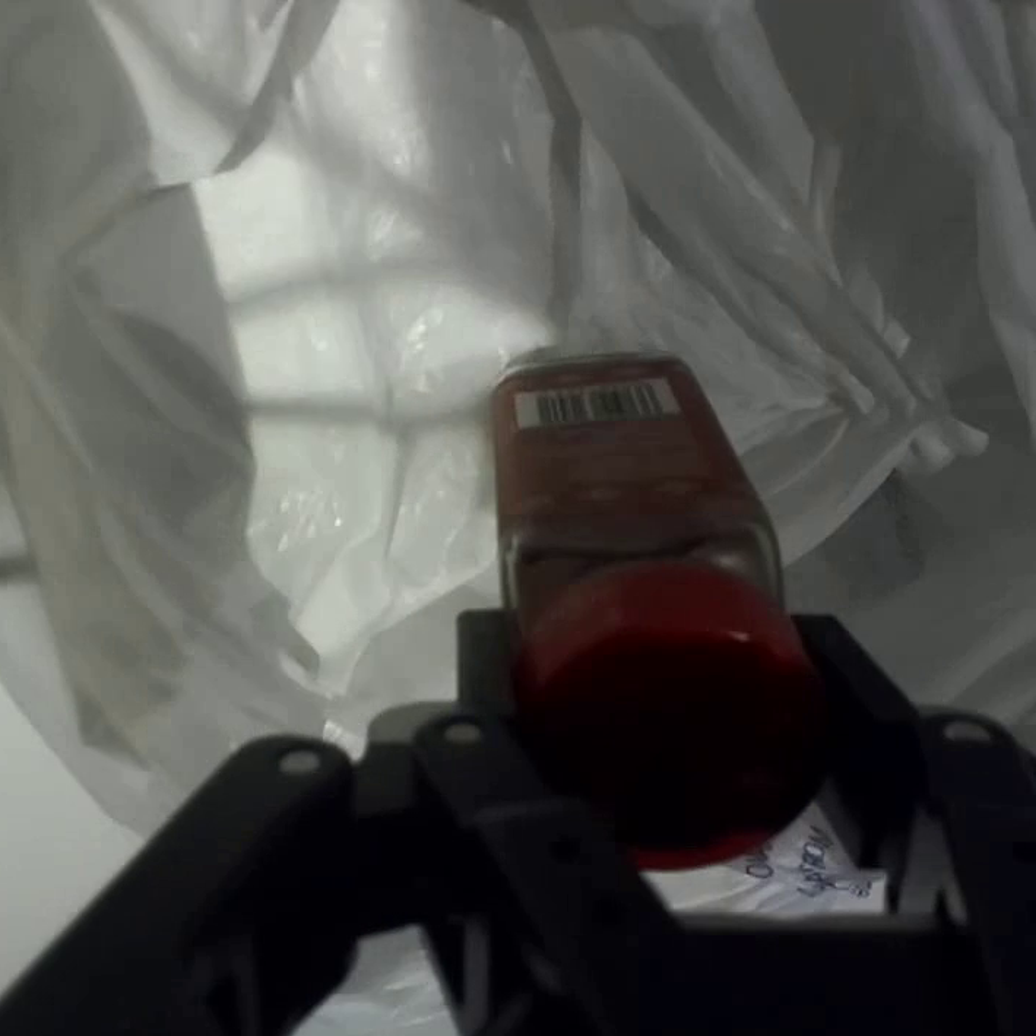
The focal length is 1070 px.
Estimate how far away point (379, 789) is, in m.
0.122
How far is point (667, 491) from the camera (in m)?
0.165
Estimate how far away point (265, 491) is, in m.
0.254
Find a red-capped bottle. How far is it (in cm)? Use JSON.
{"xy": [668, 684], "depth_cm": 13.7}
